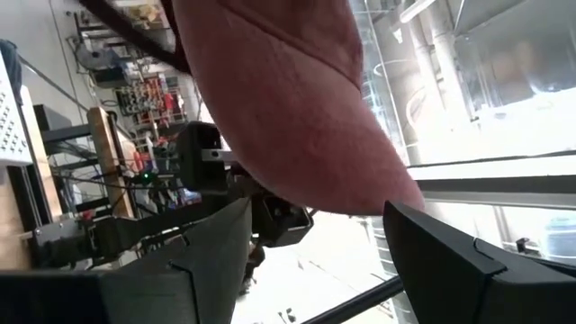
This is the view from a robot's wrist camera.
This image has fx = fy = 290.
[request] Locate the lifted maroon hat and estimate the distance from the camera (m). Not visible? Then just say "None".
[reply] (288, 100), 0.12 meters
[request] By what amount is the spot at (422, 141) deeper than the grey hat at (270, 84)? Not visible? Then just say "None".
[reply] None
